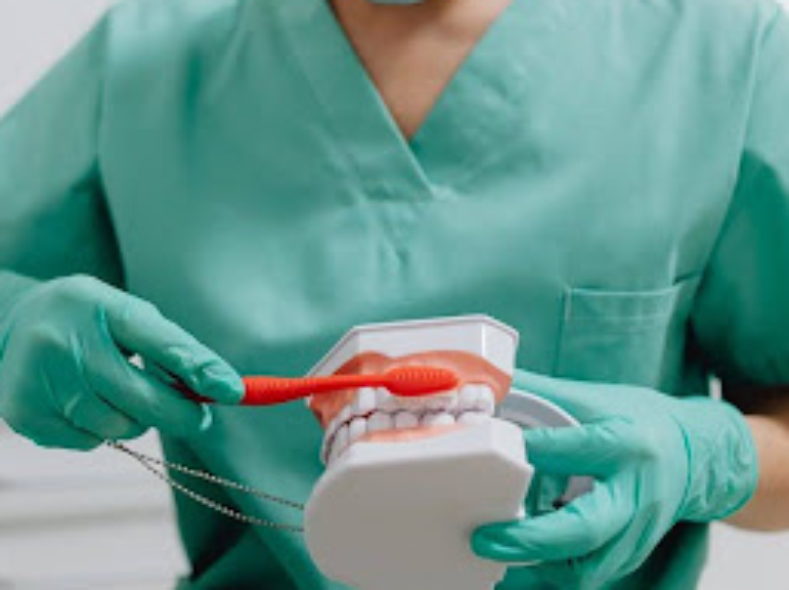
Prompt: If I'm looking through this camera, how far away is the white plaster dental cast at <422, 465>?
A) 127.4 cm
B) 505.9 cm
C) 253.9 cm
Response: A

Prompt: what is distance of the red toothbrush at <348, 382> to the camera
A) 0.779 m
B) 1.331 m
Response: B

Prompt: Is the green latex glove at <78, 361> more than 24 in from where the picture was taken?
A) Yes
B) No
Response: A

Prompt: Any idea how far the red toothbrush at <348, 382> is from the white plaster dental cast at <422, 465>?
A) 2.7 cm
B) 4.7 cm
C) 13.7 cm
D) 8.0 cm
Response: D

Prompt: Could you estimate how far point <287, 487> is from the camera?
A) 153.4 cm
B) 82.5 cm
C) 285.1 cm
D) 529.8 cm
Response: A

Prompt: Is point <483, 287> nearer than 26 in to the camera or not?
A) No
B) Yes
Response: A

